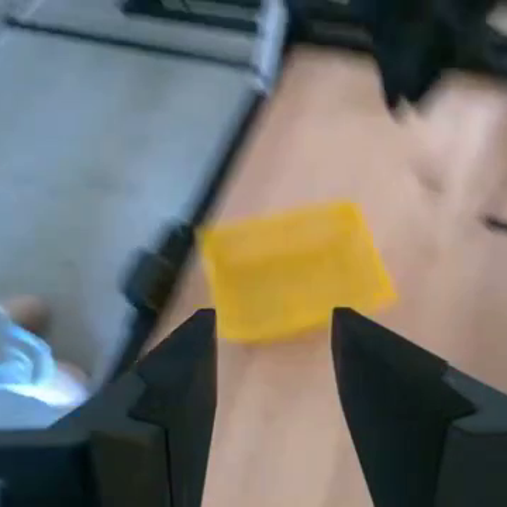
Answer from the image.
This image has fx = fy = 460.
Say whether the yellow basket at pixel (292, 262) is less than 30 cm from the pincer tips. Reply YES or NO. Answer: NO
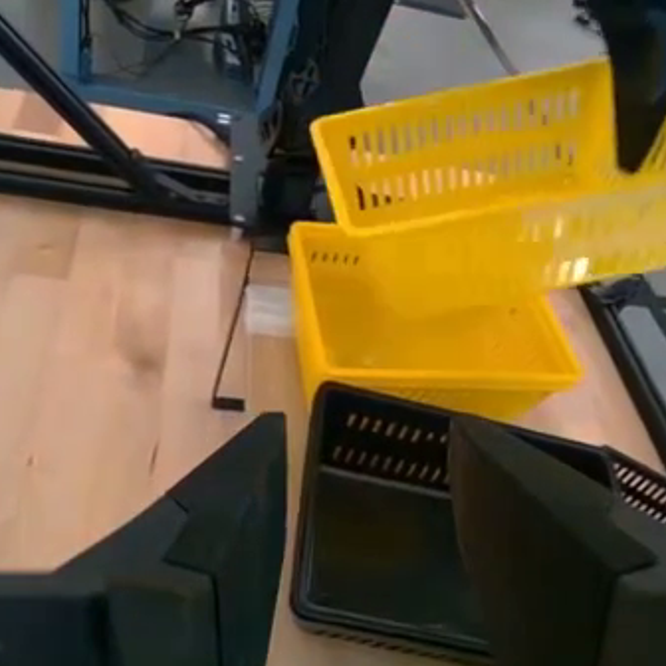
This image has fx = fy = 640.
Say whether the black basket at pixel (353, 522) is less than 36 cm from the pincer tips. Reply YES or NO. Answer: YES
